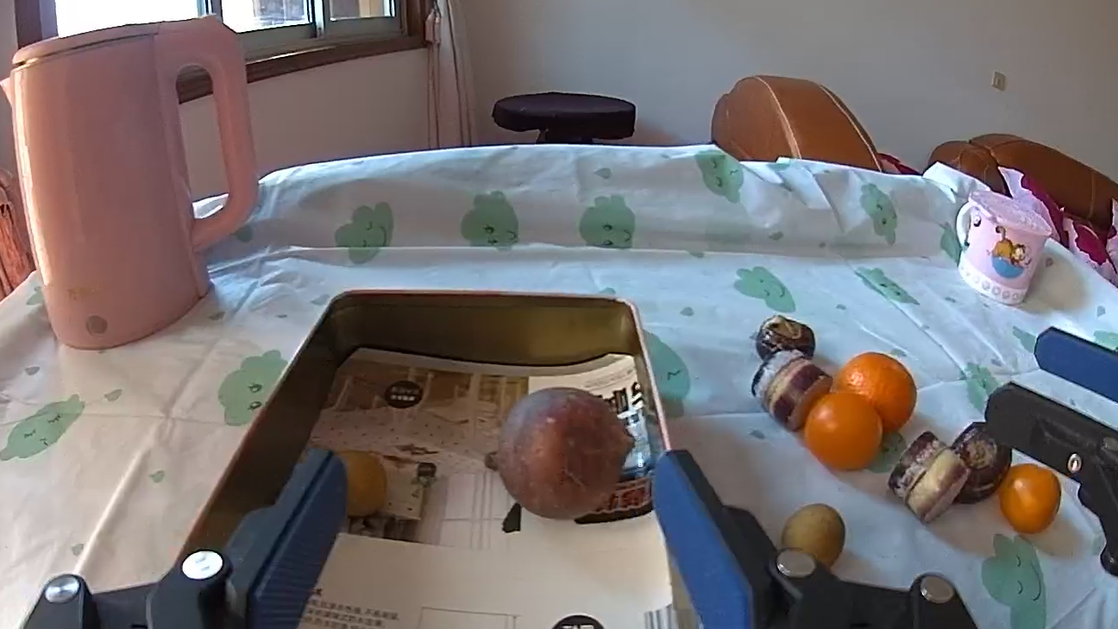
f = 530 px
**Do you know how wide the dark wrinkled fruit near [563, 442] is?
A) 2.3 cm B) 4.5 cm**
B)

**How long would a straight line from the dark wrinkled fruit near [563, 442] to the pink kettle near [117, 235] be?
A) 31.0 cm B) 16.1 cm**
A)

**What's the distance from my viewpoint to the small brown-yellow round fruit near [817, 528]?
A) 15.6 cm B) 10.8 cm C) 5.1 cm D) 7.5 cm**
A)

